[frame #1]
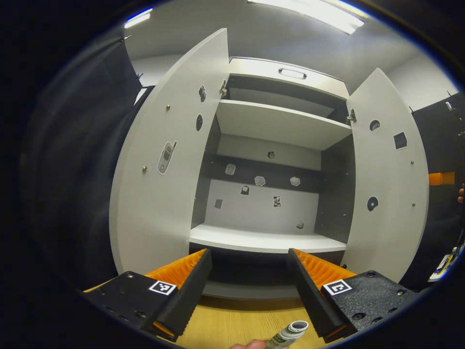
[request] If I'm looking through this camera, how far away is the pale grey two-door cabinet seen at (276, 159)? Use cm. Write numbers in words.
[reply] Sixty-seven centimetres.
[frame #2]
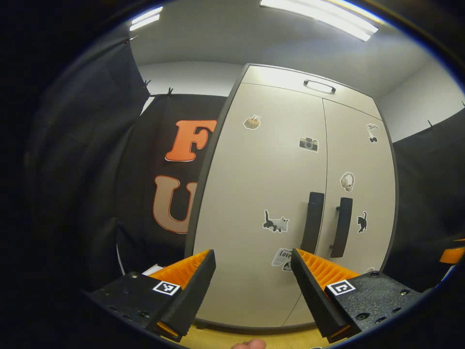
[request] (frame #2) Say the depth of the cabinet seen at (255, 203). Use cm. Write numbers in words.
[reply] Twenty-nine centimetres.
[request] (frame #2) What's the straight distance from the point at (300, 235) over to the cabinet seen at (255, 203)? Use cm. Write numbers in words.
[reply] Twelve centimetres.
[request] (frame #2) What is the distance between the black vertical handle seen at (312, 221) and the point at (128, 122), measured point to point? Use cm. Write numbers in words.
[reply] Ninety-nine centimetres.
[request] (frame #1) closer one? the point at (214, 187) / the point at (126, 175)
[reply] The point at (126, 175).
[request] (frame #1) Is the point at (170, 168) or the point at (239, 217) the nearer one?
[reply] The point at (170, 168).
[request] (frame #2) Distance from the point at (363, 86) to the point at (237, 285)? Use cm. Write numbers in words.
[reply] One hundred ninety-eight centimetres.
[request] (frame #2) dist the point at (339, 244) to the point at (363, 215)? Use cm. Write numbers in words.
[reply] Twelve centimetres.
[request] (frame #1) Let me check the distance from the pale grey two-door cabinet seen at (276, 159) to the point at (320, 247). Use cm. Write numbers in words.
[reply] Forty-six centimetres.
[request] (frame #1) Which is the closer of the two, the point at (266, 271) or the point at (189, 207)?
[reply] The point at (189, 207).
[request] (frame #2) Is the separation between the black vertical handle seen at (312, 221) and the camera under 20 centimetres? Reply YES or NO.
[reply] NO.
